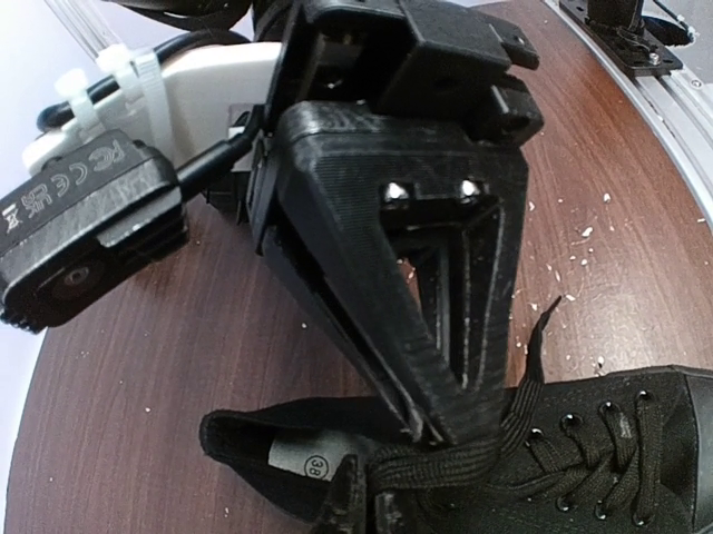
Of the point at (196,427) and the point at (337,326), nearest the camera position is the point at (337,326).
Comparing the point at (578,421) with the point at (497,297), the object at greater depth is the point at (578,421).
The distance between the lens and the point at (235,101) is 0.084 metres.
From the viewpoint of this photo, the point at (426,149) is 0.081 metres away.
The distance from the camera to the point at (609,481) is 0.102 metres.
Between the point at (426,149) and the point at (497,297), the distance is 0.040 metres.
